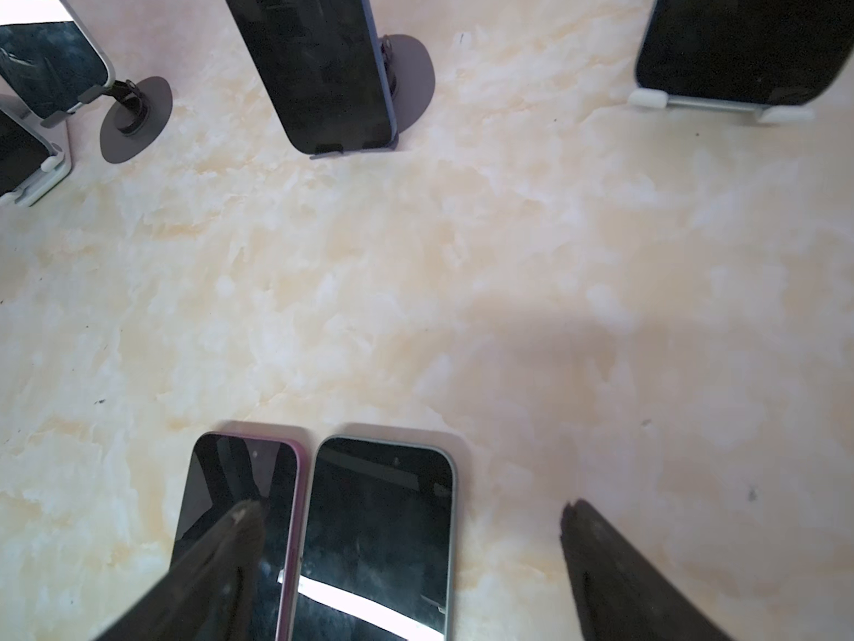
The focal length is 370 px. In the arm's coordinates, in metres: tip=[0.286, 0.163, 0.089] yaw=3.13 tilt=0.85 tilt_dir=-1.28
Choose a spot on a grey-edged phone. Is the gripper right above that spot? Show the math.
Grey-edged phone: at (380, 525)
Where the gripper would land: (458, 492)
Error right in the picture: about -0.036 m
Error up in the picture: about -0.013 m
Picture right, in the arm's axes = (cos(yaw), sin(yaw)) = (cos(3.13), sin(3.13)) = (-1.000, 0.012)
Picture up, in the arm's axes = (-sin(yaw), cos(yaw)) = (-0.012, -1.000)
Move = error right * picture right + error up * picture up = -0.036 * (-1.000, 0.012) + (-0.013) * (-0.012, -1.000) = (0.036, 0.013) m
Target = tip + move = (0.286, 0.163) + (0.036, 0.013) = (0.322, 0.176) m
Distance to move = sqrt(0.036^2 + 0.013^2) = 0.038 m
Lined up (within 0.02 m)? 0.038 >= 0.02, so no
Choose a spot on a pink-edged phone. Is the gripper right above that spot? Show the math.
Pink-edged phone: at (241, 468)
Where the gripper would land: (458, 492)
Error right in the picture: about -0.113 m
Error up in the picture: about 0.008 m
Picture right, in the arm's axes = (cos(yaw), sin(yaw)) = (cos(3.13), sin(3.13)) = (-1.000, 0.012)
Picture up, in the arm's axes = (-sin(yaw), cos(yaw)) = (-0.012, -1.000)
Move = error right * picture right + error up * picture up = -0.113 * (-1.000, 0.012) + 0.008 * (-0.012, -1.000) = (0.113, -0.009) m
Target = tip + move = (0.286, 0.163) + (0.113, -0.009) = (0.399, 0.154) m
Distance to move = sqrt(0.113^2 + (-0.009)^2) = 0.113 m
Lined up (within 0.02 m)? 0.113 >= 0.02, so no
